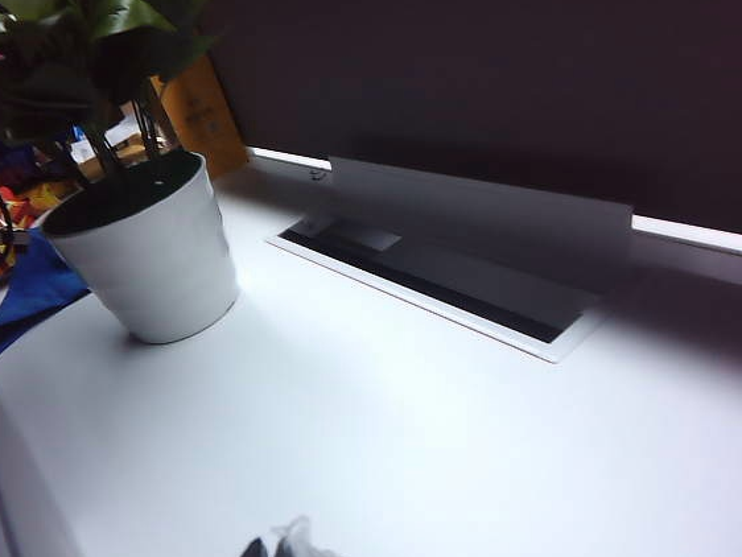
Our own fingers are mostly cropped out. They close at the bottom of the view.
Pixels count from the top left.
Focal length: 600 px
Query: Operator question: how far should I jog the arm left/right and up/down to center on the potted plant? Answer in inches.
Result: 7.7 left, 0.3 up
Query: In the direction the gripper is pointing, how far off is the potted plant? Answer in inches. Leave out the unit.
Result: 14.4
